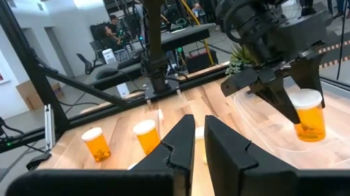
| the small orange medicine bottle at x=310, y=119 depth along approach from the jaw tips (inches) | 6.7 |
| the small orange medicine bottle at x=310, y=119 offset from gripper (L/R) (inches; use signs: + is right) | 6.6 |
